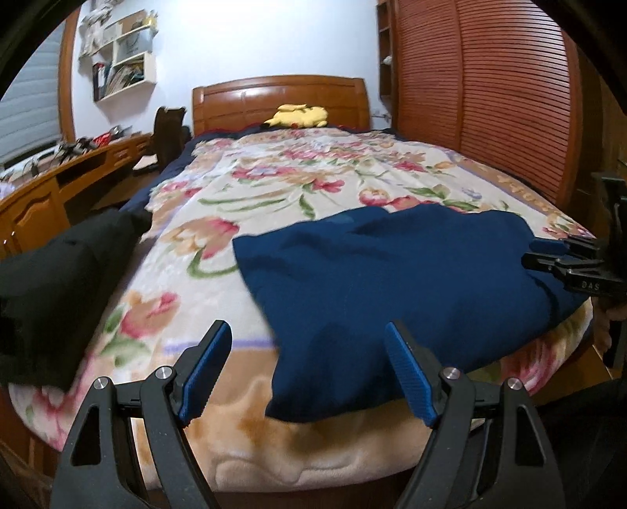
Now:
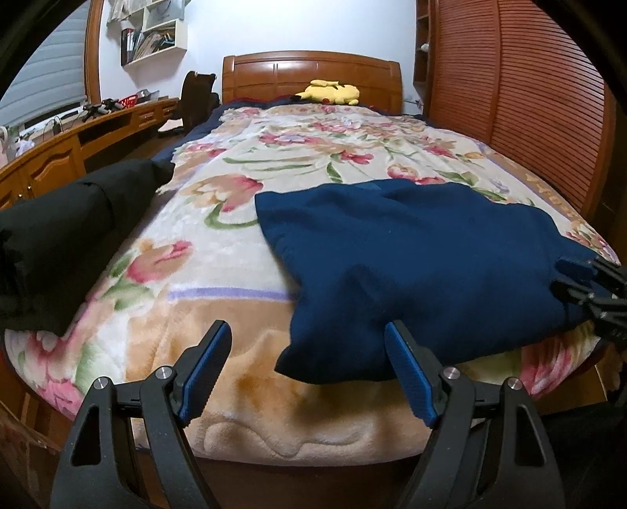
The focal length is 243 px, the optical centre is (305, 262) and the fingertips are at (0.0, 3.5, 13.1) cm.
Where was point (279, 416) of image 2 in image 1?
[278, 450]
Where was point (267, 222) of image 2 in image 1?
[246, 269]
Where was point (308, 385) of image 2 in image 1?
[298, 423]
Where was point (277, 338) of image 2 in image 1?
[267, 385]
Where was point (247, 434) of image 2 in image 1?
[252, 467]
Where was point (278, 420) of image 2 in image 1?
[277, 453]
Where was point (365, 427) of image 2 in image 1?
[355, 452]
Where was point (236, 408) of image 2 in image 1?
[240, 447]
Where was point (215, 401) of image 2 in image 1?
[220, 441]
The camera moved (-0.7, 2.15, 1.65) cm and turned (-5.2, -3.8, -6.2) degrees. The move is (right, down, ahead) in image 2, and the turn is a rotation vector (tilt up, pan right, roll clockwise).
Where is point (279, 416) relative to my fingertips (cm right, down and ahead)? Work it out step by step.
Same point in image 1: (278, 450)
Lens distortion: too large to triangulate
Estimated depth ~ 12.2 cm
Right of the camera ~ -1.5 cm
Down from the camera ~ 9.0 cm
From the fingertips = (right, down, depth) - fingertips = (-1.5, 9.0, 12.2) - (0.0, 3.5, 13.1) = (-1.5, 5.5, -0.9) cm
If I closed now, would that point be between the fingertips? no
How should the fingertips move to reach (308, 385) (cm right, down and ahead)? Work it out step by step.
Same point in image 1: (298, 423)
Lens distortion: too large to triangulate
Estimated depth ~ 13.5 cm
Right of the camera ~ 0.2 cm
Down from the camera ~ 7.5 cm
From the fingertips = (right, down, depth) - fingertips = (0.2, 7.5, 13.5) - (0.0, 3.5, 13.1) = (0.2, 4.0, 0.4) cm
If I closed now, would that point be between the fingertips? no
